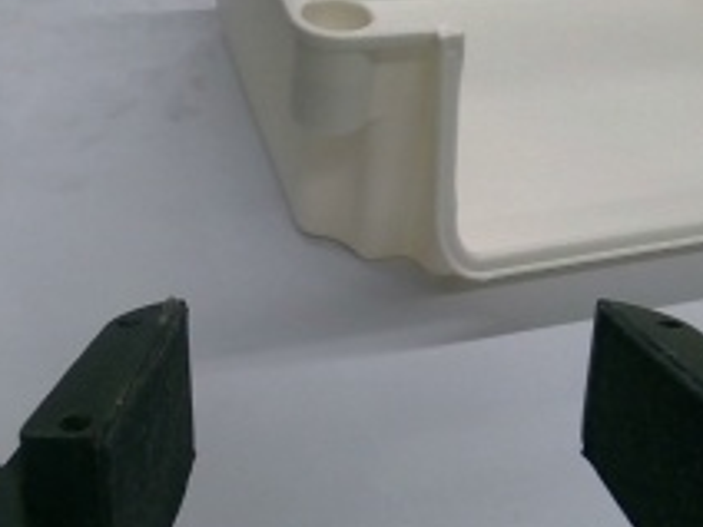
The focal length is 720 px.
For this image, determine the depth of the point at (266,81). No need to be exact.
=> Depth: 22 cm.
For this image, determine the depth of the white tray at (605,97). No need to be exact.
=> Depth: 30 cm.
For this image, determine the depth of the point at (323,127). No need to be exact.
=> Depth: 17 cm.
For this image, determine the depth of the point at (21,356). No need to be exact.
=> Depth: 18 cm.
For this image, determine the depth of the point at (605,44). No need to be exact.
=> Depth: 33 cm.
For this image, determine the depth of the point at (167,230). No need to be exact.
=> Depth: 22 cm.
